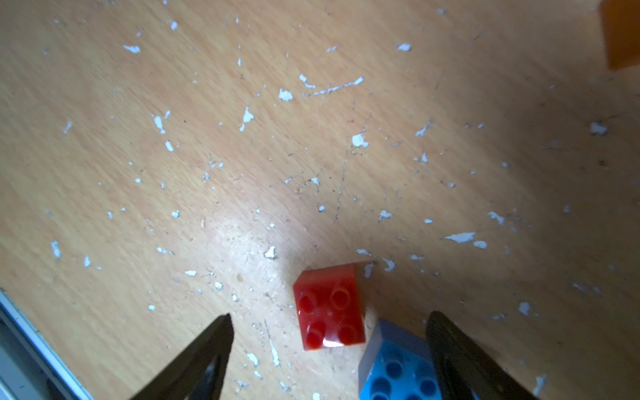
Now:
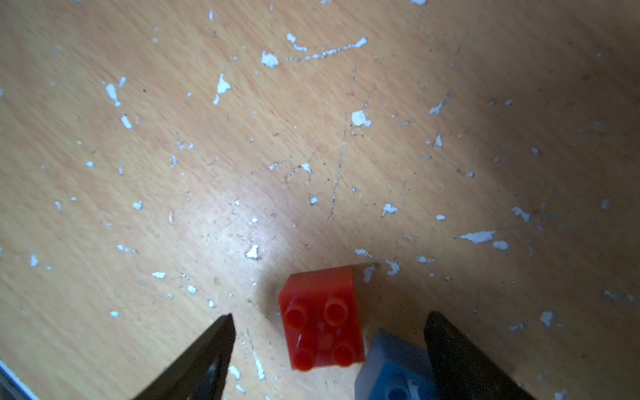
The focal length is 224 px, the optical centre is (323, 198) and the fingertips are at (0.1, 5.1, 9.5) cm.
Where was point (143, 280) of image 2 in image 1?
[177, 278]
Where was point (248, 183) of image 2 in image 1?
[267, 195]
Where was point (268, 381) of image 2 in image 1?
[283, 367]
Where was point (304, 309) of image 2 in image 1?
[314, 297]
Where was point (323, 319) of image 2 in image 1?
[330, 305]
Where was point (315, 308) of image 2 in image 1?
[323, 296]
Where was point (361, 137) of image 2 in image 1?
[360, 156]
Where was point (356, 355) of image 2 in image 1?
[357, 335]
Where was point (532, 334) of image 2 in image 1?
[513, 323]
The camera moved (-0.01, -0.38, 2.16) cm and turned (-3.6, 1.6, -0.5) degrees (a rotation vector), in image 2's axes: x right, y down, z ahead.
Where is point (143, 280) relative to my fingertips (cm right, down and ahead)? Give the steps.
In image 1: (177, 278)
Lens distortion: small
With the camera's turn undone = (177, 278) rotated by (3.6, -1.6, 0.5) degrees = (170, 262)
Disparity in x = 170 - 143 = 27 px
Pixels from centre = 170 - 323 = -153 px
Depth = (focal length * move right - pixels from centre * move ahead) / disparity = (224 * (-0.01) - (-153) * 2.16) / 27 = (-2.24 - (-330.48)) / 27 = 328.24 / 27 = 12.2 cm
Right of the camera ≈ -9.9 cm
Down from the camera ≈ 4.2 cm
Offset = (right, down, depth) - fingertips = (-9.9, 4.2, 12.2) - (0.1, 5.1, 9.5) = (-10.0, -0.9, 2.7) cm
If I closed now, would that point be between the fingertips? no
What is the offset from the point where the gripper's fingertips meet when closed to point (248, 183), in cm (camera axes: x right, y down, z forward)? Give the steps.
In image 1: (267, 195)
Lens distortion: small
With the camera's turn undone = (267, 195) rotated by (3.6, -1.6, 0.5) degrees = (260, 180)
Disparity in x = 260 - 248 = 12 px
Pixels from centre = 260 - 323 = -63 px
Depth = (focal length * move right - pixels from centre * move ahead) / disparity = (224 * (-0.01) - (-63) * 2.16) / 12 = (-2.24 - (-136.08)) / 12 = 133.84 / 12 = 11.2 cm
Right of the camera = (x - centre x) * depth / focal length = (248 - 323) * 11.2 / 224 = -3.8 cm
Down from the camera = (y - centre y) * depth / focal length = (183 - 198) * 11.2 / 224 = -0.8 cm
Offset = (right, down, depth) - fingertips = (-3.8, -0.8, 11.2) - (0.1, 5.1, 9.5) = (-3.9, -5.9, 1.7) cm
If I closed now, would that point be between the fingertips? no
